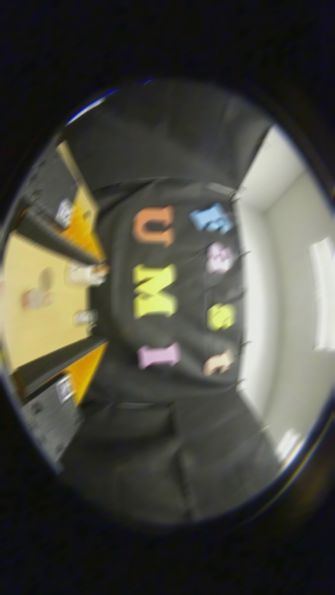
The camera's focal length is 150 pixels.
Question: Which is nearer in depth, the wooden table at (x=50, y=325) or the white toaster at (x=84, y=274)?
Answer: wooden table

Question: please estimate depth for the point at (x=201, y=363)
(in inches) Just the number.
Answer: 43.4

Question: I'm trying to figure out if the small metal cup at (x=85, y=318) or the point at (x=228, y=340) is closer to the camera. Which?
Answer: small metal cup at (x=85, y=318)

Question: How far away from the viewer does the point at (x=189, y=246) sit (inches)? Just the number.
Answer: 42.9

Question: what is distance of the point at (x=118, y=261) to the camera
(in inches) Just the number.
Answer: 38.9

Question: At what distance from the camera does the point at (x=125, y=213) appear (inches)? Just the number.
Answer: 39.1

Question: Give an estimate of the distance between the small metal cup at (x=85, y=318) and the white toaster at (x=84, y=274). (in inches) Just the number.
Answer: 9.7

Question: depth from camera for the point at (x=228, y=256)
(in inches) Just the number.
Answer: 45.2

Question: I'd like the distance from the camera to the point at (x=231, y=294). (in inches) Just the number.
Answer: 45.1

